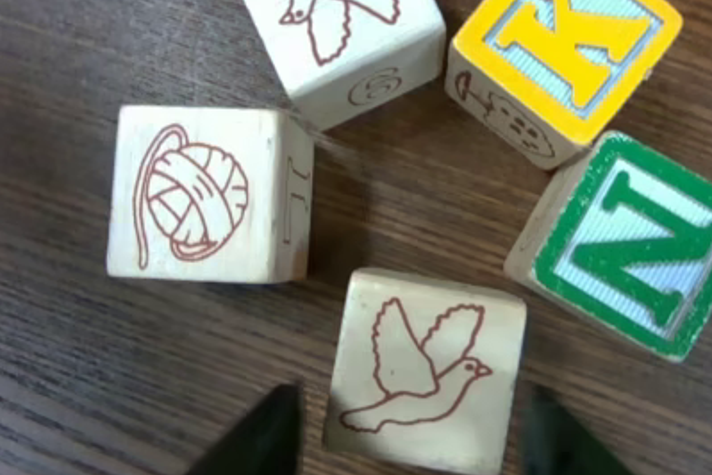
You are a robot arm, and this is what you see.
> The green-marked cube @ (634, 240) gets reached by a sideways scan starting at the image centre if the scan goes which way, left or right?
right
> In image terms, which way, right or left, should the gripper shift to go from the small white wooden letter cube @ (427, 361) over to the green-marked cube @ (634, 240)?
right
